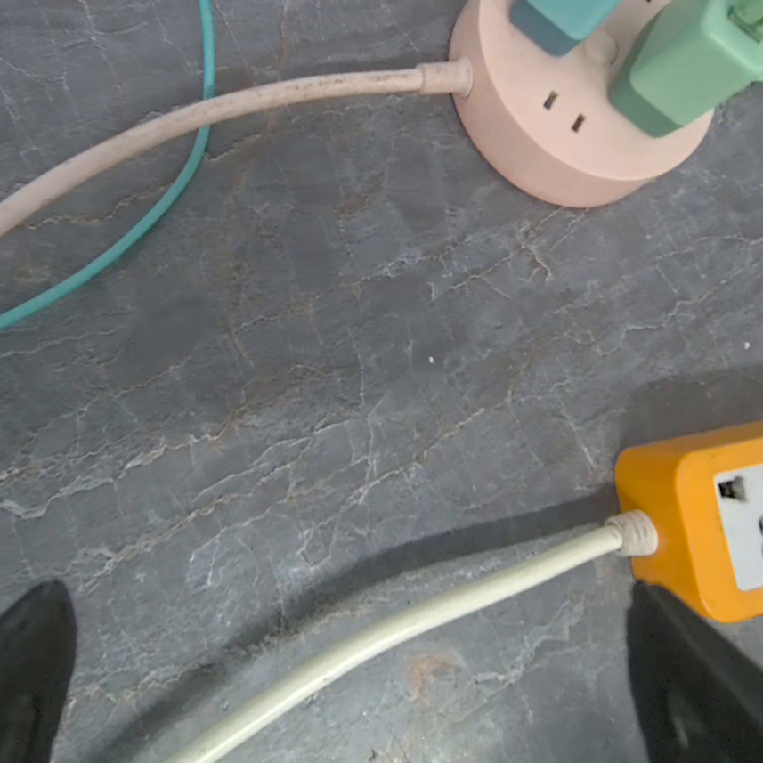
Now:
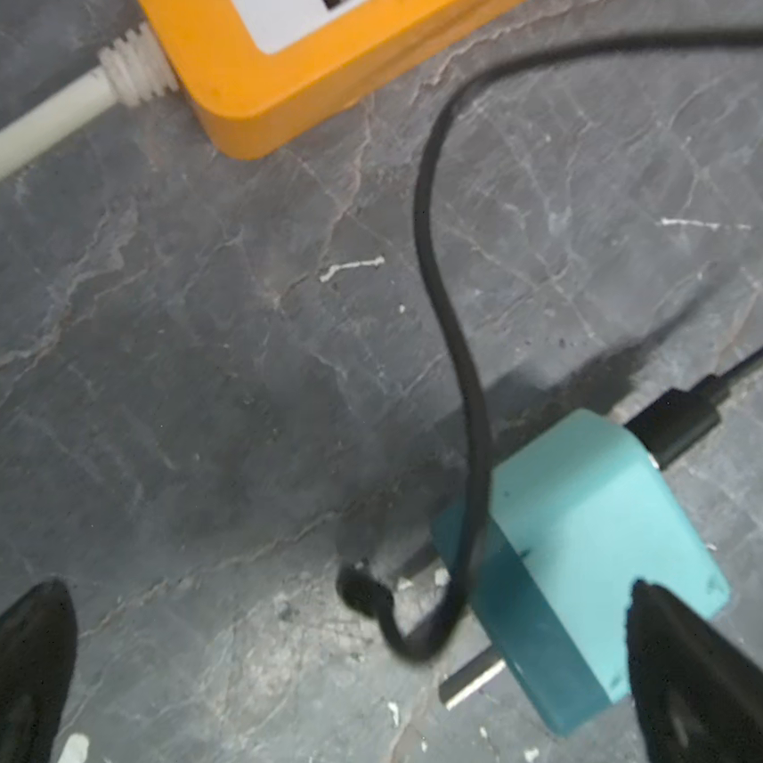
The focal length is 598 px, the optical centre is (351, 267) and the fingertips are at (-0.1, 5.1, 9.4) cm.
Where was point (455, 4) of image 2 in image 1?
out of view
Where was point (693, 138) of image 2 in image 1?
out of view
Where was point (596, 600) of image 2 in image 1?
out of view
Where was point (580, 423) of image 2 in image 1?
out of view
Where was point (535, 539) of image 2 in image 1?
out of view
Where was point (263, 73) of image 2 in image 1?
[737, 601]
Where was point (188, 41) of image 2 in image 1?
[704, 570]
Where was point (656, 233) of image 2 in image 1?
out of view
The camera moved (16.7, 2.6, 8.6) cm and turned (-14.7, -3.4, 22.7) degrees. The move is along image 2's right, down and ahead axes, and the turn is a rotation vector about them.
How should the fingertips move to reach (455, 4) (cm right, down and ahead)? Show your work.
Match in image 1: out of view, so can't triangulate
Depth by eye ≈ 11.4 cm
Right of the camera ≈ 2.0 cm
Down from the camera ≈ -4.7 cm
Offset = (right, down, depth) - fingertips = (2.0, -4.7, 11.4) - (-0.1, 5.1, 9.4) = (2.1, -9.8, 2.0) cm
Would the fingertips close on that exact spot? no
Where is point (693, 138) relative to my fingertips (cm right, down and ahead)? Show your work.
Match in image 1: out of view, so can't triangulate
Depth by eye ≈ 14.8 cm
Right of the camera ≈ 8.5 cm
Down from the camera ≈ -3.0 cm
Offset = (right, down, depth) - fingertips = (8.5, -3.0, 14.8) - (-0.1, 5.1, 9.4) = (8.6, -8.1, 5.4) cm
Would the fingertips close on that exact spot? no
